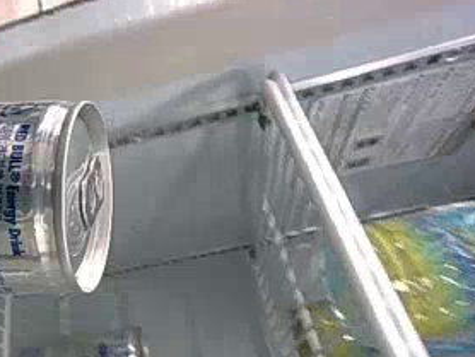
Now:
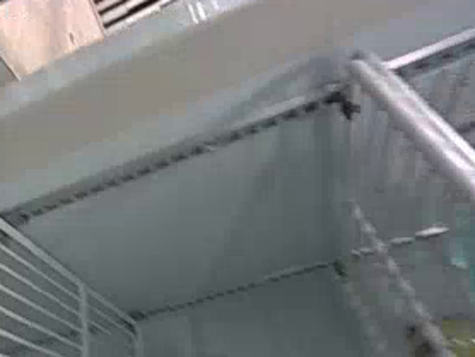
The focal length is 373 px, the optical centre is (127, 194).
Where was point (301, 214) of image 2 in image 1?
[220, 203]
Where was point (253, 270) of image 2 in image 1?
[175, 248]
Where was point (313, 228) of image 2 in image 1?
[230, 215]
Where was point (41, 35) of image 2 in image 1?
out of view
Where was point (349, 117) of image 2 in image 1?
[263, 127]
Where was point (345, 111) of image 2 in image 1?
[261, 121]
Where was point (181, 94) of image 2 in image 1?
[113, 88]
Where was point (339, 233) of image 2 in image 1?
[252, 221]
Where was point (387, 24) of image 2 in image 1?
[300, 50]
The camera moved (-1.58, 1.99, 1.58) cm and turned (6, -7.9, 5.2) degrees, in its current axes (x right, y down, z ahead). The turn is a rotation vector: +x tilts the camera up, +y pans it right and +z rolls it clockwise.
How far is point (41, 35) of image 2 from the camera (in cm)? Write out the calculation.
Match in image 1: out of view, so can't triangulate
Depth ~ 187.8 cm
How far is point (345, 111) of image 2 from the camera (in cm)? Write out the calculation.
Match in image 1: (261, 121)
Lens distortion: small
Without the rotation = (261, 121) rotated by (-6, 7.9, -5.2) degrees = (314, 143)
Disparity in y = 143 - 111 = 32 px
Pixels from centre = 143 - 194 = -51 px
Depth = (focal length * move down - pixels from centre * move ahead) / disparity = (373 * 1.99 - (-51) * 1.58) / 32 = (742.27 - (-80.58)) / 32 = 822.85 / 32 = 25.7 cm
